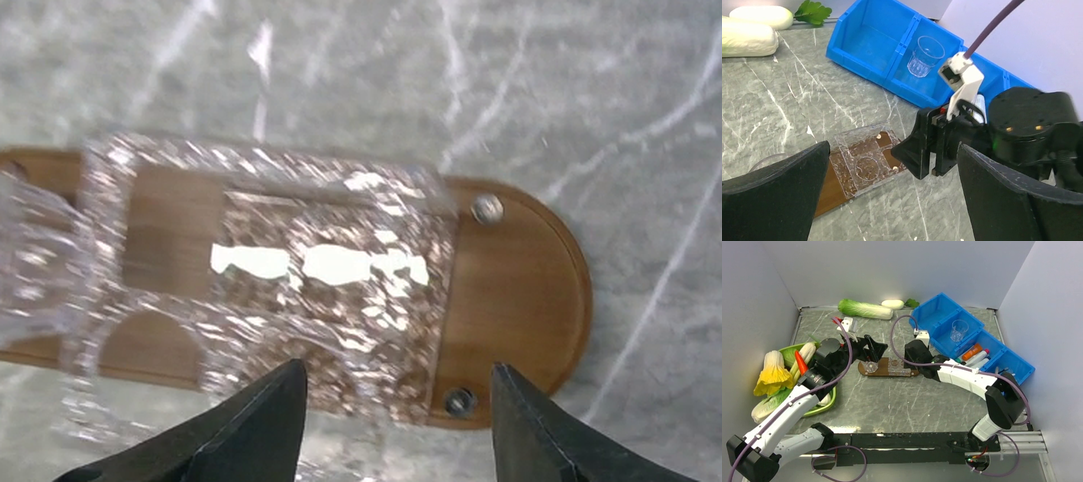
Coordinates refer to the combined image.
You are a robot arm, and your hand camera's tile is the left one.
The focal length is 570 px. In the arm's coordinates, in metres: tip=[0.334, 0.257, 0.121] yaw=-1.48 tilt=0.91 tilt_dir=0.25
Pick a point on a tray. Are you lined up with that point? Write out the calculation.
Tray: pixel (513, 289)
Spot straight below the gripper: (443, 355)
Offset right in the image ≈ 0.028 m
Offset up in the image ≈ 0.027 m
Image right, in the arm's axes = (cos(yaw), sin(yaw)) = (cos(-1.48), sin(-1.48)) = (0.091, -0.996)
Image up, in the arm's axes = (-sin(yaw), cos(yaw)) = (0.996, 0.091)
Move = offset right × image right + offset up × image up = 0.028 × (0.091, -0.996) + 0.027 × (0.996, 0.091) = (0.029, -0.025) m
Target = tip + move = (0.334, 0.257) + (0.029, -0.025) = (0.363, 0.232) m
Length of the move = √(0.029² + (-0.025)²) = 0.038 m
Lined up (within 0.02 m)? 0.038 ≥ 0.02, so no
